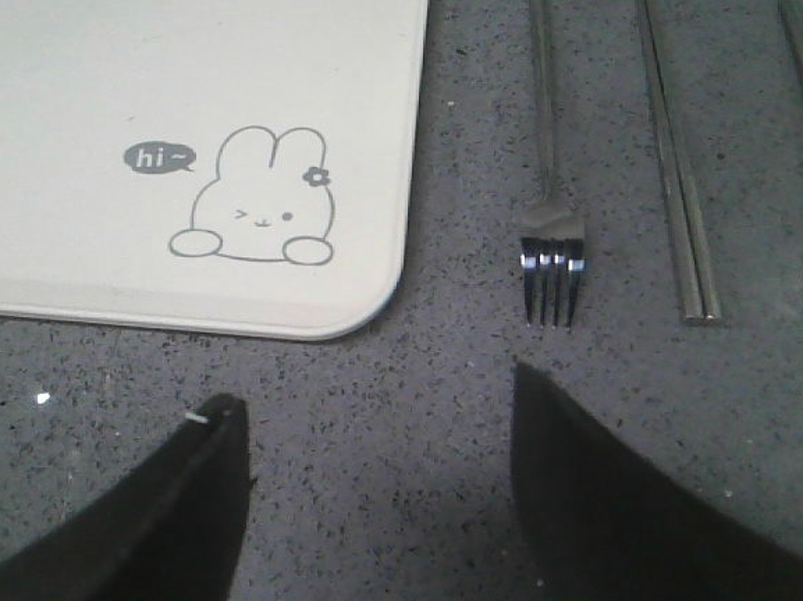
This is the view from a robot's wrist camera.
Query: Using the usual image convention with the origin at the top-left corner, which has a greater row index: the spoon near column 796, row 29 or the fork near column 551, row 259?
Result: the fork
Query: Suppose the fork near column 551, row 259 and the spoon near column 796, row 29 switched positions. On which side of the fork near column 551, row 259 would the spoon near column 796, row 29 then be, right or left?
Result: left
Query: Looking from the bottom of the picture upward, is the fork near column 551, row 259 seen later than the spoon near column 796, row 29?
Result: no
